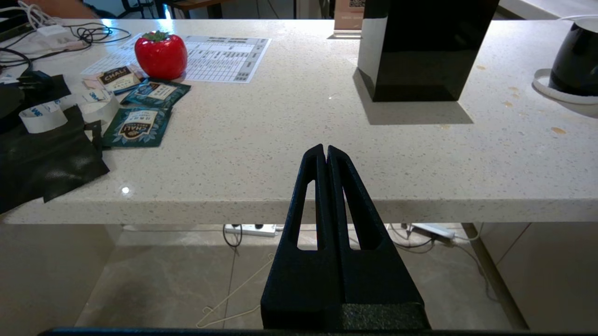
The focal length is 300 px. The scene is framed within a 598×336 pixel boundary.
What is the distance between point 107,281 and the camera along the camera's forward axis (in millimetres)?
1159

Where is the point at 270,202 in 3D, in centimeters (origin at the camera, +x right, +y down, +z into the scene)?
(-2.9, 2.9, 31.0)

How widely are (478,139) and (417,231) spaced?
3.286ft

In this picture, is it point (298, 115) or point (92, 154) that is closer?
point (92, 154)

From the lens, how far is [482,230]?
3.819ft

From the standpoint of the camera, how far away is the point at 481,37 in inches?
15.46

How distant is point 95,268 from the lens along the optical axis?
45.25 inches

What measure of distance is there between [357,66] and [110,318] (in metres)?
1.17

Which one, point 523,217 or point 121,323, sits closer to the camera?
point 523,217

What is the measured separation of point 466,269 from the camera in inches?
46.75

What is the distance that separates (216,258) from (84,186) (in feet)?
3.19

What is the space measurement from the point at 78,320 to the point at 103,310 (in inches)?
2.99

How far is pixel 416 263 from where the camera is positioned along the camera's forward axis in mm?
1208

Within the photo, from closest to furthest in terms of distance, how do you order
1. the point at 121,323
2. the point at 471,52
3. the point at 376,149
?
1. the point at 376,149
2. the point at 471,52
3. the point at 121,323

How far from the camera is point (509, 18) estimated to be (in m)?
0.99

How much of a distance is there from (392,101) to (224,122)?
0.826 ft

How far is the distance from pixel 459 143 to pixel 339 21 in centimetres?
43.4

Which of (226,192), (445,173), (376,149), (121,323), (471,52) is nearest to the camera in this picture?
(226,192)

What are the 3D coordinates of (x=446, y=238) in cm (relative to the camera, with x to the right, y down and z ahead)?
(62.5, 27.3, 128.5)

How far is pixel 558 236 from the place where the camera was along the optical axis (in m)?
0.84

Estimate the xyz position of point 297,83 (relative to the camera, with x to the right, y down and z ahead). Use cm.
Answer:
(-0.3, -15.1, 50.5)

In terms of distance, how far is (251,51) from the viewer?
0.61 metres

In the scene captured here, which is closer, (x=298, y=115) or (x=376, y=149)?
(x=376, y=149)
